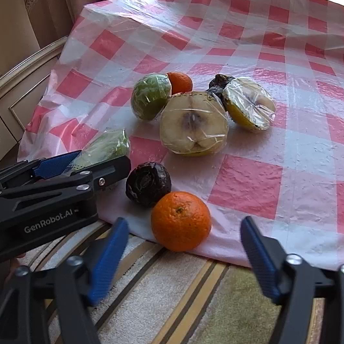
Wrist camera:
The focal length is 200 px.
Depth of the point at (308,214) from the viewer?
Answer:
That's 12.9cm.
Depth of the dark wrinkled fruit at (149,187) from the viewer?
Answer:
That's 15.2cm.
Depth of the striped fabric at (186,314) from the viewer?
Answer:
That's 9.5cm.
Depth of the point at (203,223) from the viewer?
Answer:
That's 12.2cm.
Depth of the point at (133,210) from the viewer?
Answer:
That's 16.6cm.
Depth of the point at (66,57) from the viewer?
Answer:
That's 30.9cm.
